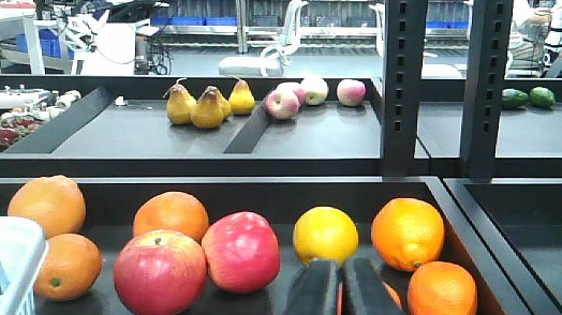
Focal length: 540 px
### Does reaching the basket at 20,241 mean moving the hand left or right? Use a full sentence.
To bring the tool in line with the basket at 20,241, nudge it left.

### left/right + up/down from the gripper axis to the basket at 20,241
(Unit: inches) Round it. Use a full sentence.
To line the gripper up with the basket at 20,241 in its own frame, it should move 10in to the left and 6in down.

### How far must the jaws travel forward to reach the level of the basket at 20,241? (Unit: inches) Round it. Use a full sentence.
Moving straight along its axis, the tool tip reaches the level of the basket at 20,241 after 12in.

